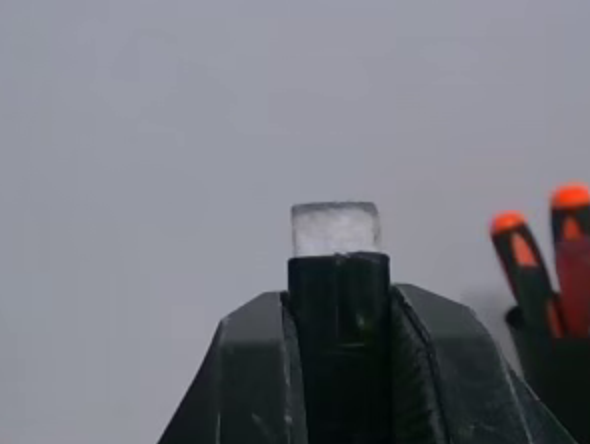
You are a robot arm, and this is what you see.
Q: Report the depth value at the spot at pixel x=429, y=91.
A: 505 millimetres
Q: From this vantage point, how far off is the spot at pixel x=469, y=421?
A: 69 millimetres
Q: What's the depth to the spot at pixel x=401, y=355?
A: 88 millimetres
